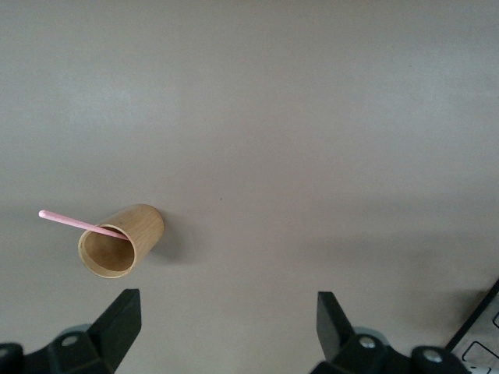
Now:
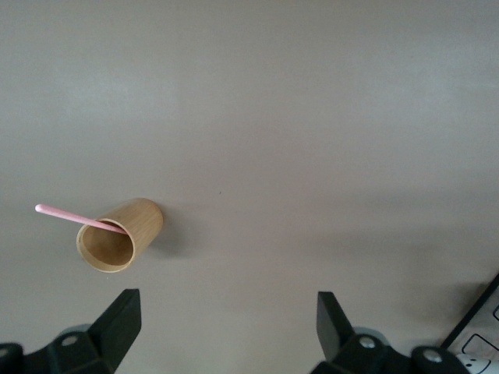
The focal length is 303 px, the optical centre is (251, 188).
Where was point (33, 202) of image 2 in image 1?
[36, 207]
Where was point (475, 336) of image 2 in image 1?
[475, 343]
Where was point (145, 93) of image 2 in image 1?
[147, 101]
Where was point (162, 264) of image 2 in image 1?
[163, 270]
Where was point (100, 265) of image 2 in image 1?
[101, 270]
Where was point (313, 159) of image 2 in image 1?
[312, 166]
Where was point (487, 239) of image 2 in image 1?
[486, 246]
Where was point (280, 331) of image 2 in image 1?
[280, 337]
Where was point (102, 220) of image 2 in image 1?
[104, 226]
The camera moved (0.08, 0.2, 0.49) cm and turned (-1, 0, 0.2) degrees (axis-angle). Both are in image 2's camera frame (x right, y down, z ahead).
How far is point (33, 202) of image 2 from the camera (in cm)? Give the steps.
Match in image 1: (36, 207)
Lens distortion: small
Without the rotation = (36, 207) rotated by (1, 0, -0.2) degrees = (36, 202)
Parallax in x = 36 − 33 = 3 px, too small to triangulate
Estimated depth ≈ 53.6 cm
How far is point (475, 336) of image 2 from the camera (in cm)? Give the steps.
Match in image 1: (475, 343)
Lens distortion: small
Without the rotation = (475, 343) rotated by (1, 0, -0.2) degrees = (474, 336)
Parallax in x = 474 − 475 = -1 px, too small to triangulate
Estimated depth ≈ 56.2 cm
